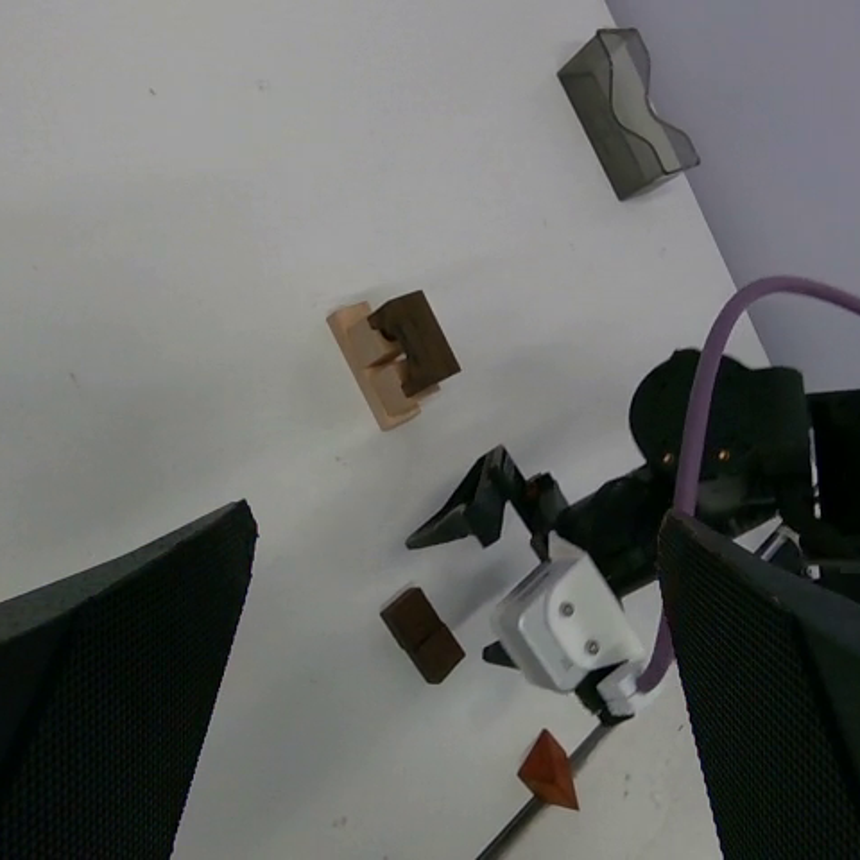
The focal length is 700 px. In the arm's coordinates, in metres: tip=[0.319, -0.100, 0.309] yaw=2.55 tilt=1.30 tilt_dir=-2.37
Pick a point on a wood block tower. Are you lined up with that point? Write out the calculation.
Wood block tower: at (389, 359)
Where the gripper would land, going straight down: (144, 619)
Offset right in the picture ≈ 0.118 m
Offset up in the picture ≈ 0.176 m
Picture right, in the arm's axes = (cos(yaw), sin(yaw)) = (cos(2.55), sin(2.55)) = (-0.830, 0.558)
Picture up, in the arm's axes = (-sin(yaw), cos(yaw)) = (-0.558, -0.830)
Move = offset right × picture right + offset up × picture up = 0.118 × (-0.830, 0.558) + 0.176 × (-0.558, -0.830) = (-0.196, -0.080) m
Target = tip + move = (0.319, -0.100) + (-0.196, -0.080) = (0.123, -0.180) m
Distance to move = √((-0.196)² + (-0.080)²) = 0.212 m
Lined up (within 0.02 m)? 0.212 ≥ 0.02, so no
